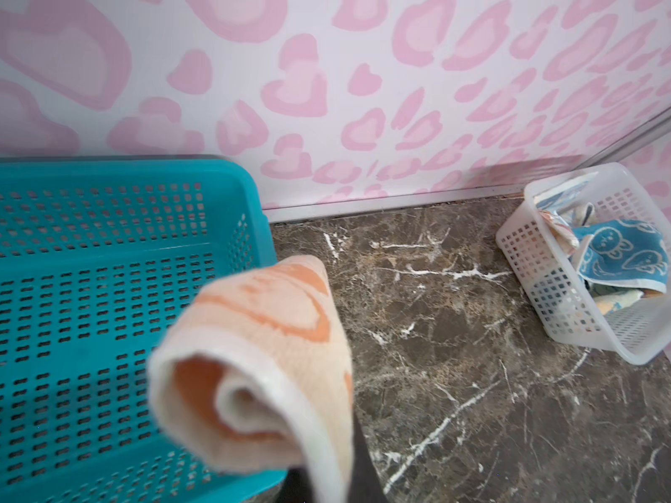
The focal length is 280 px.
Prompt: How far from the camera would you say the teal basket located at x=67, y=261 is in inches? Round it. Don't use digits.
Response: eleven inches

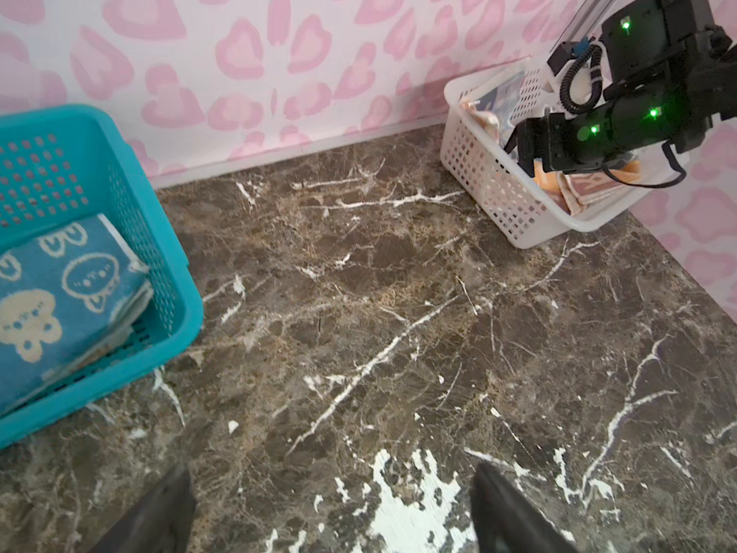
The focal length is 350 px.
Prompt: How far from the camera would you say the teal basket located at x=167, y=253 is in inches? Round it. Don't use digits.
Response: ten inches

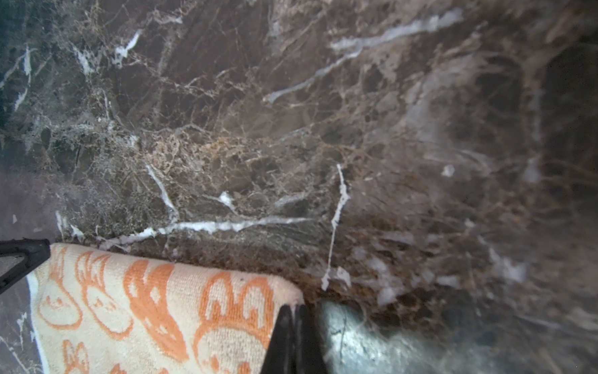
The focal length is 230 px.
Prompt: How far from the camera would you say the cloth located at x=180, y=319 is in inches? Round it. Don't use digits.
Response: five inches

